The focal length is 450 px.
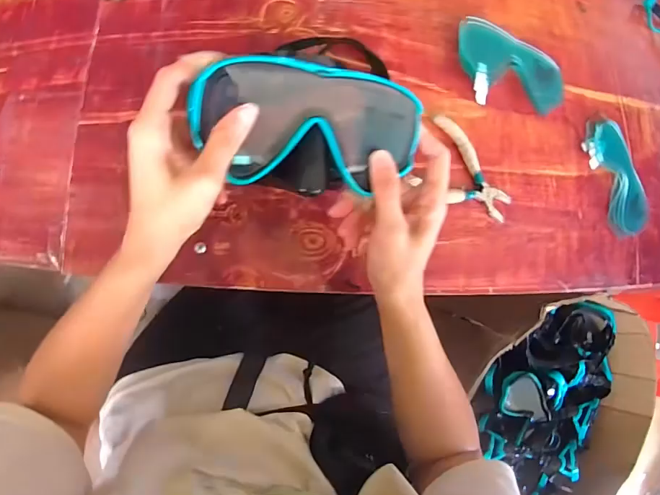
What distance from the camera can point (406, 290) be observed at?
1.105ft

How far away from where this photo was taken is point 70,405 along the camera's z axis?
0.304 meters

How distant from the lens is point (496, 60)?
465 mm

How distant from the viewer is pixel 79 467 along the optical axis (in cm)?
27.7

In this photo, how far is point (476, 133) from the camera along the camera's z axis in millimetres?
470

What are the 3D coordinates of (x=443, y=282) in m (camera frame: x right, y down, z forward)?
(0.117, 0.037, 0.446)

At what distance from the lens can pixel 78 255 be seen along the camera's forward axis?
363mm

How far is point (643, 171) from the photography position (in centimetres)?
53.4

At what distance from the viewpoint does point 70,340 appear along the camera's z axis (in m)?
0.278

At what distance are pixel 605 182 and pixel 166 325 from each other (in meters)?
0.604

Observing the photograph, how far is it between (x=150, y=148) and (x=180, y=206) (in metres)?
0.041

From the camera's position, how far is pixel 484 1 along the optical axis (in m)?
0.497

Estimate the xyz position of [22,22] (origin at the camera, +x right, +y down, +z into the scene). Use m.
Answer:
(-0.330, -0.247, 0.354)

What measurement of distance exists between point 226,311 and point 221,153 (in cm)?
31.7

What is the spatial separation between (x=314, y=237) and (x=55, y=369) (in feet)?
0.843

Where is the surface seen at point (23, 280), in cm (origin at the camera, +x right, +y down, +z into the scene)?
(-75.1, 9.8, 91.0)
